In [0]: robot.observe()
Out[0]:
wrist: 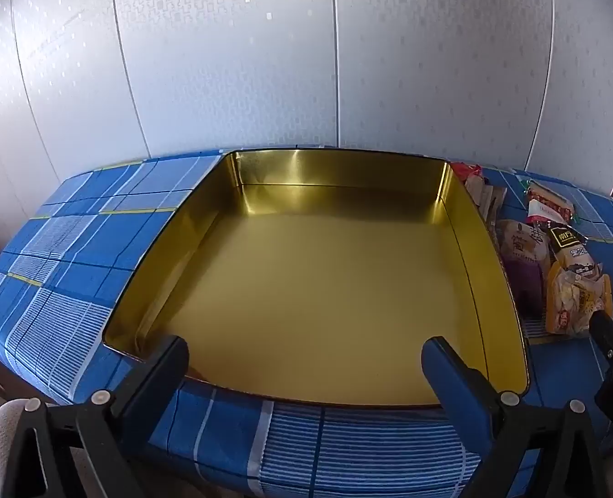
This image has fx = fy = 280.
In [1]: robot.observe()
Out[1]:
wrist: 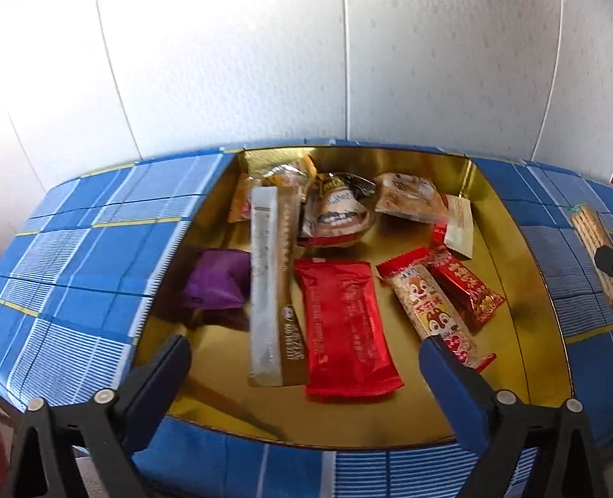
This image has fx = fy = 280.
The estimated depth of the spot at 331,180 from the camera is 293mm.
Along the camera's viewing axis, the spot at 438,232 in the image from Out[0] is 266mm out.
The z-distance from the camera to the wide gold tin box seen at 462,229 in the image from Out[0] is 246mm.
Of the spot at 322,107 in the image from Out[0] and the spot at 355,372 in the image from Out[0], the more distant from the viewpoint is the spot at 322,107 in the image from Out[0].
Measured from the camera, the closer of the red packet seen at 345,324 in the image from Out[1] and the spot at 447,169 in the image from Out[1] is the red packet seen at 345,324 in the image from Out[1].
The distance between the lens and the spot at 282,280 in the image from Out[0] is 236mm.
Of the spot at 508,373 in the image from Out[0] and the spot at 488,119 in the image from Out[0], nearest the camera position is the spot at 508,373 in the image from Out[0].
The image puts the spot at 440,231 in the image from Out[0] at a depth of 267mm.
